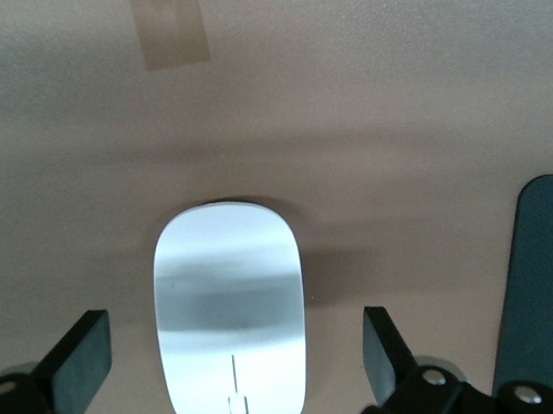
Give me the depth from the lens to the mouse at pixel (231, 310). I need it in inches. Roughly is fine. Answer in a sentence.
Along the camera's viewing axis, the mouse at pixel (231, 310) is 7 inches out.
